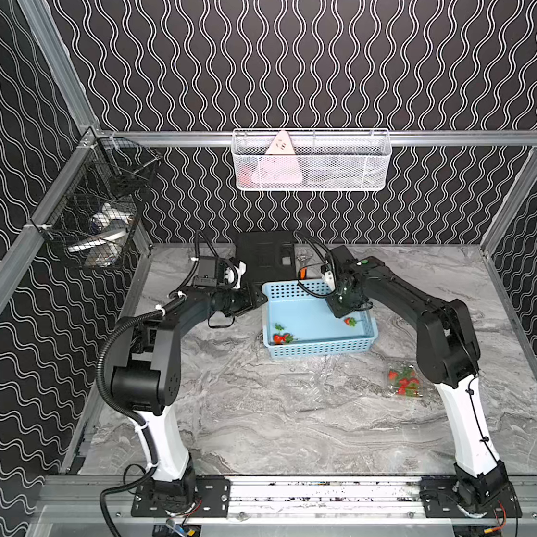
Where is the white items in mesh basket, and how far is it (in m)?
(108, 228), 0.866 m
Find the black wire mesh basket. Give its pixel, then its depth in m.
(92, 222), 0.851 m
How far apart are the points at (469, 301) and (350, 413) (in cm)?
51.4
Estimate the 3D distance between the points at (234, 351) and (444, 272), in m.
0.707
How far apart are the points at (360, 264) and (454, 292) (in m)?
0.479
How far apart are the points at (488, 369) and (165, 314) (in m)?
0.822
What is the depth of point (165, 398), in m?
0.513
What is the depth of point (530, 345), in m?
1.043
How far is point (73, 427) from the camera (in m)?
0.885
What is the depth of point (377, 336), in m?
0.914
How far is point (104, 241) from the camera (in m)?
0.737
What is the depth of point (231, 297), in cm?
85.3
